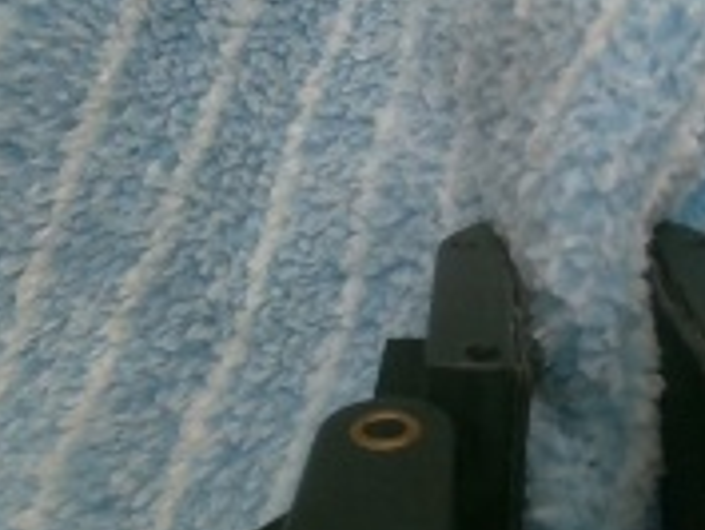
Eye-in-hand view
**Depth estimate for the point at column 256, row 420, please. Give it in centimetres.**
Roughly 10.7 cm from the viewpoint.

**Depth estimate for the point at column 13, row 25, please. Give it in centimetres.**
Roughly 12.3 cm from the viewpoint.

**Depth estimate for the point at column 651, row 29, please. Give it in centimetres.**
Roughly 9.2 cm from the viewpoint.

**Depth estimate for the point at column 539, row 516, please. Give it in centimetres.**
Roughly 8.1 cm from the viewpoint.

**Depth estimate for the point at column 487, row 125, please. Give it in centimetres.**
Roughly 11.0 cm from the viewpoint.

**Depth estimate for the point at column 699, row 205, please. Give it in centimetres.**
Roughly 9.4 cm from the viewpoint.

